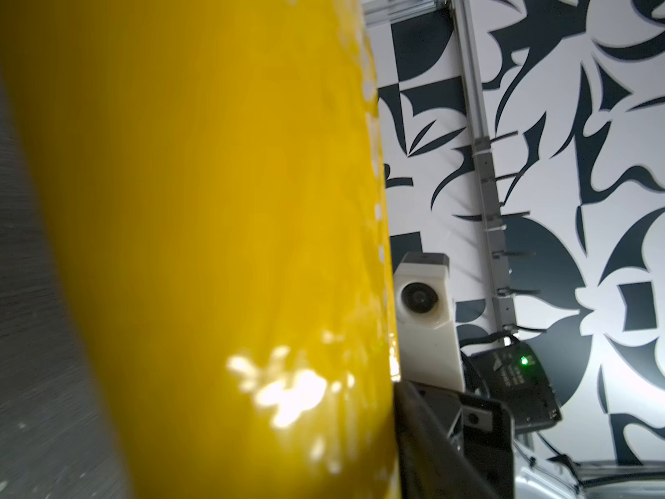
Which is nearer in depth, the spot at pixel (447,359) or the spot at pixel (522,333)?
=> Measured from the camera, the closer of the spot at pixel (447,359) and the spot at pixel (522,333) is the spot at pixel (447,359).
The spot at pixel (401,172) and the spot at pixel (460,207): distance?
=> The distance of the spot at pixel (401,172) from the spot at pixel (460,207) is about 6.0 inches.
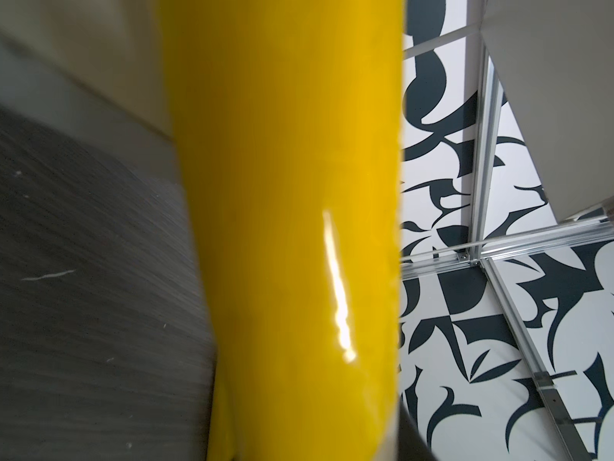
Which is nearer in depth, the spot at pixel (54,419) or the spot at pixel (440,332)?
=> Measured from the camera, the closer of the spot at pixel (54,419) and the spot at pixel (440,332) is the spot at pixel (54,419).
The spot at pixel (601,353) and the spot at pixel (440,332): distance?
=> The distance of the spot at pixel (601,353) from the spot at pixel (440,332) is about 13.6 inches.
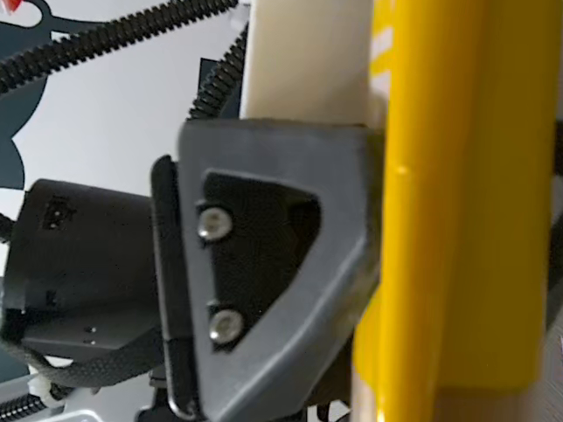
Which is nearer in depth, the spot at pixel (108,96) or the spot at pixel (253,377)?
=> Measured from the camera, the closer of the spot at pixel (108,96) and the spot at pixel (253,377) is the spot at pixel (253,377).
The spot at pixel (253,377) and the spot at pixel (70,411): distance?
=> The distance of the spot at pixel (253,377) from the spot at pixel (70,411) is about 9.5 inches.
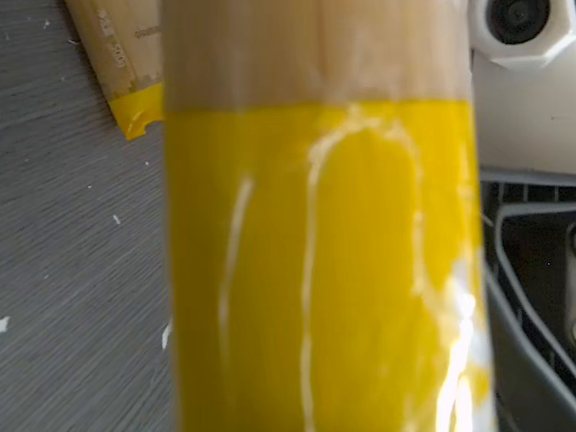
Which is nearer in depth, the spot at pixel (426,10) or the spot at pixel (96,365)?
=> Measured from the camera, the closer of the spot at pixel (426,10) and the spot at pixel (96,365) is the spot at pixel (426,10).
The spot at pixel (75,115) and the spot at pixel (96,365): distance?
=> The distance of the spot at pixel (75,115) from the spot at pixel (96,365) is about 4.9 inches.
